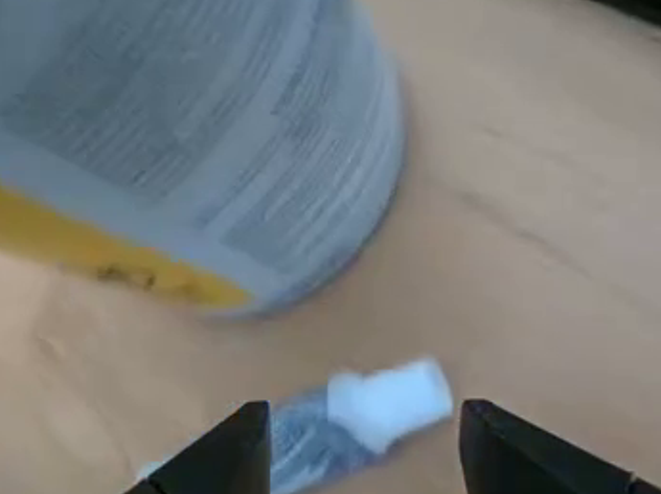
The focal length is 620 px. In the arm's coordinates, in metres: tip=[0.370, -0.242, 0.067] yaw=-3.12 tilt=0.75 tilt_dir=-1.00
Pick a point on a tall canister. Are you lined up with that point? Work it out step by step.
Tall canister: pixel (71, 104)
Where the gripper would land if lowered vertically: (446, 446)
Error right in the picture ~ -0.026 m
Error up in the picture ~ 0.043 m
Picture right, in the arm's axes = (cos(yaw), sin(yaw)) = (cos(-3.12), sin(-3.12)) = (-1.000, -0.022)
Picture up, in the arm's axes = (-sin(yaw), cos(yaw)) = (0.022, -1.000)
Move = error right * picture right + error up * picture up = -0.026 * (-1.000, -0.022) + 0.043 * (0.022, -1.000) = (0.027, -0.042) m
Goal = tip + move = (0.370, -0.242) + (0.027, -0.042) = (0.397, -0.284) m
Distance to move = sqrt(0.027**2 + (-0.042)**2) = 0.050 m
Lined up (within 0.02 m)? 0.050 >= 0.02, so no
